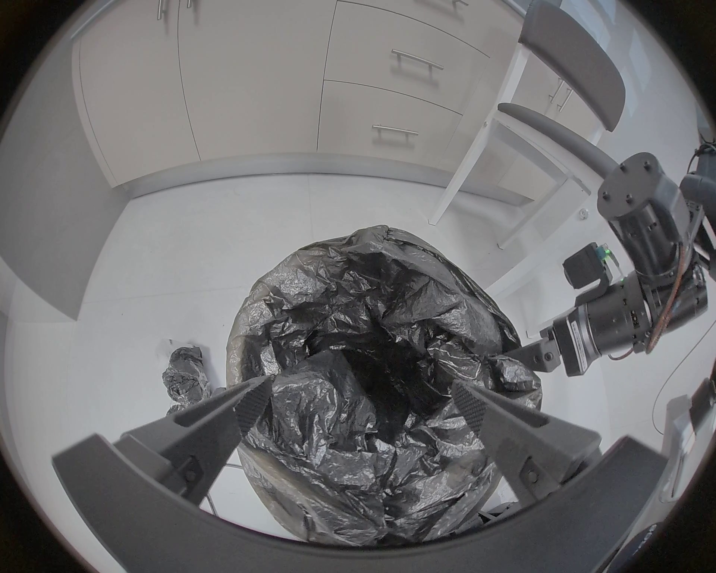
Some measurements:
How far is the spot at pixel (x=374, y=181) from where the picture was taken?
69.5 cm.
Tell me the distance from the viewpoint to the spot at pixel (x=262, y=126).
41.1 cm.
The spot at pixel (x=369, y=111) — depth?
43.7 cm.
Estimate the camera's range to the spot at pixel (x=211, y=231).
44.8 cm.
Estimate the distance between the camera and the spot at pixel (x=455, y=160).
62.0 cm.
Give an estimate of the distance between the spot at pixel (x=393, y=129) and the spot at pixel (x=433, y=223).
33.7 cm.
